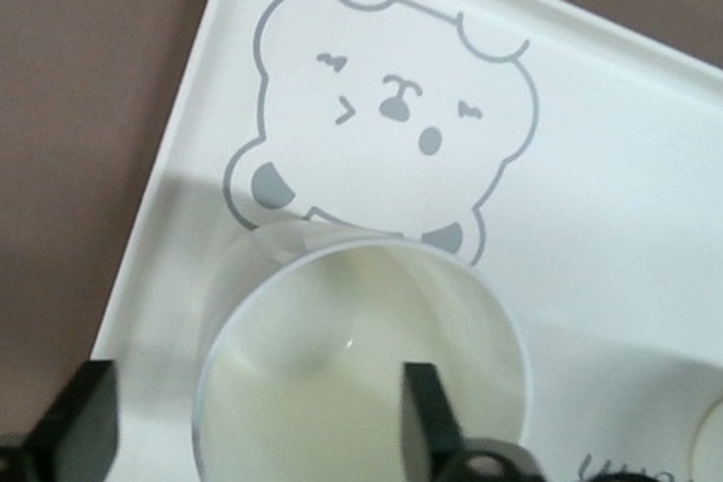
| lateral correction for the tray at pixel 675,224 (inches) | right 5.9 |
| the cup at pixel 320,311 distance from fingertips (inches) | 2.7 |
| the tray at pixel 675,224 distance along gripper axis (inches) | 4.0 |
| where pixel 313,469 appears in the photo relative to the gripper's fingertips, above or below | below |
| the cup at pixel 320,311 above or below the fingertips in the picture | above |
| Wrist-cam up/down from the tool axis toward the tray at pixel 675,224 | up |
